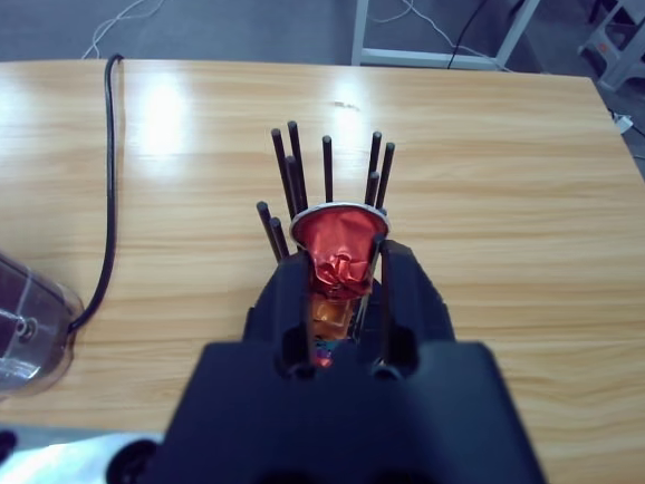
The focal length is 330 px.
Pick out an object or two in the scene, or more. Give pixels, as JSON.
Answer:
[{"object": "black capsule rack", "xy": [328, 168]}, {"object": "red coffee capsule", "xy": [337, 251]}, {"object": "black cable", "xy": [112, 148]}]

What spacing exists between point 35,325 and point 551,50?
2.41 m

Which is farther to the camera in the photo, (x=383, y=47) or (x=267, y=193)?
(x=383, y=47)

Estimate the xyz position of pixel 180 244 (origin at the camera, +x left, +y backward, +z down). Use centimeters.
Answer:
(13.8, -33.3, 0.3)

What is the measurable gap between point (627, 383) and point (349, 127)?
15.33 inches

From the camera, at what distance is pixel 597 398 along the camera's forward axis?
0.875 feet

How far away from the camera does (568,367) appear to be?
0.918 ft

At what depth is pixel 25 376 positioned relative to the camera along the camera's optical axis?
0.24m

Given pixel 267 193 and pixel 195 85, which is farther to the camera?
pixel 195 85

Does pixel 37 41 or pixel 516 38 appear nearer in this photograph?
pixel 516 38

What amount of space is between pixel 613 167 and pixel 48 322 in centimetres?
60.5

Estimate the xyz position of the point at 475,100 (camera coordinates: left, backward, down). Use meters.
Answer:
(-0.205, -0.443, -0.188)

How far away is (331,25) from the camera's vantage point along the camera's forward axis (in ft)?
5.95

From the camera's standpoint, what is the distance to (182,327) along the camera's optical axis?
0.965ft

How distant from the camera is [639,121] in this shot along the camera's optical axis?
1557 millimetres

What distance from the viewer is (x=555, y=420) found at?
258 mm

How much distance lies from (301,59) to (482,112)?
57.32 inches

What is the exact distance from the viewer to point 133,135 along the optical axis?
0.40 m
